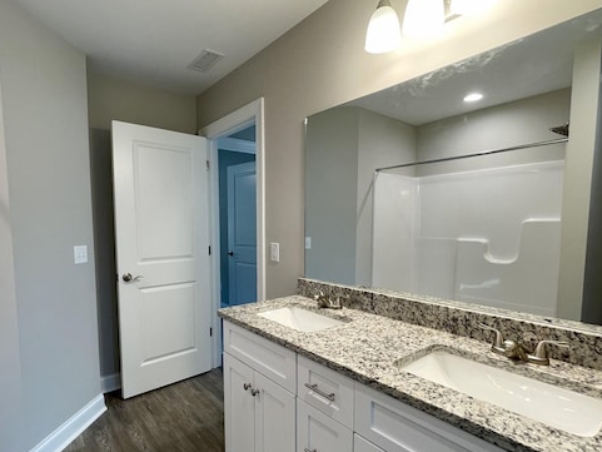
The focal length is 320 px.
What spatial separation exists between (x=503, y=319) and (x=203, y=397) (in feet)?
6.75

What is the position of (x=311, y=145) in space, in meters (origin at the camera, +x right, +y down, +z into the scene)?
(0.04, -0.44, 1.87)

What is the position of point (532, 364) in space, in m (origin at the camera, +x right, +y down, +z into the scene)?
(0.67, 0.42, 1.01)

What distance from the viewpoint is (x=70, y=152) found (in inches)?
72.7

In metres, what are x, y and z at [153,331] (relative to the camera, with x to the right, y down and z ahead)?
(-1.15, 0.82, 2.31)

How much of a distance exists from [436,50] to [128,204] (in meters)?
2.03

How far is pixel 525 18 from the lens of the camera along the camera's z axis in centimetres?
119

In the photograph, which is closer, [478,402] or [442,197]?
[478,402]

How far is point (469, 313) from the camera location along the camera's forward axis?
1.23 meters

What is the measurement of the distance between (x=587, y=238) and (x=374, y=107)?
95 cm

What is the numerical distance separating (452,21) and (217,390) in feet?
8.58

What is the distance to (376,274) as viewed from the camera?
1.61 m

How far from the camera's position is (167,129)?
2.68 metres

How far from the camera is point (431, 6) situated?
4.17ft

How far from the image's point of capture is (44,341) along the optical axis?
157cm

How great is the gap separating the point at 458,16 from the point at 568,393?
1300 mm

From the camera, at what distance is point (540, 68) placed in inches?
46.4

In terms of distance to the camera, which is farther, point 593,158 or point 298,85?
point 298,85

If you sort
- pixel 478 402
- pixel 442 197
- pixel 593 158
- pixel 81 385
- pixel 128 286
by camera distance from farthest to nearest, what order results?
pixel 128 286 → pixel 81 385 → pixel 442 197 → pixel 593 158 → pixel 478 402

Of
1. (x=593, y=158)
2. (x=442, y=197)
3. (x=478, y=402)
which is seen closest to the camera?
(x=478, y=402)

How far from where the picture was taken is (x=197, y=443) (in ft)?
5.79

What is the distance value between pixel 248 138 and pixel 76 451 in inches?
131

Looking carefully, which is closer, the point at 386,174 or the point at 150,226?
the point at 386,174
